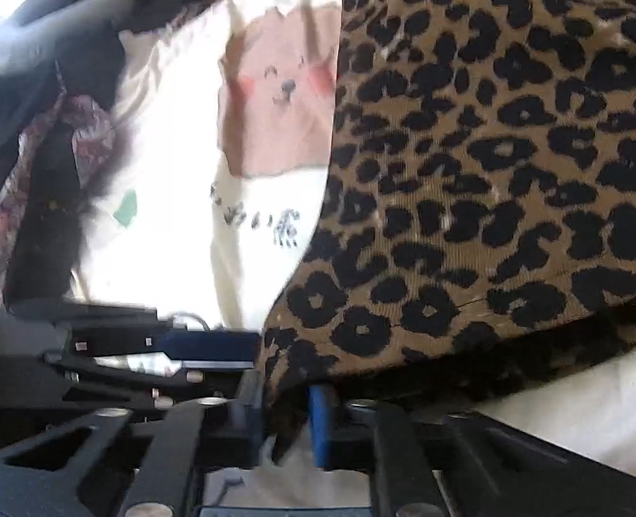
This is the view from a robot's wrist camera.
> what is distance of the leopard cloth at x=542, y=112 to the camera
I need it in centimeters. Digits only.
17.7
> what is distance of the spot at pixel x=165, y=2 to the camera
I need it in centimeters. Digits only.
59.7
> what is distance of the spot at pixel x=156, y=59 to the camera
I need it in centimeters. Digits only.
51.9
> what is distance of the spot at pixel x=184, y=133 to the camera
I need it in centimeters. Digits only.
39.8
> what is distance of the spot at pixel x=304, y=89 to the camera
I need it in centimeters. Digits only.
31.7
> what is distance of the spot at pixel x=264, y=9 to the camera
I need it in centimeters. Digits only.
41.1
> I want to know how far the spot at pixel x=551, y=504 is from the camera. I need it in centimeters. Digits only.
5.4
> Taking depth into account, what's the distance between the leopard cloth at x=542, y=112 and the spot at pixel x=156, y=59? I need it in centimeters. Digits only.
49.2
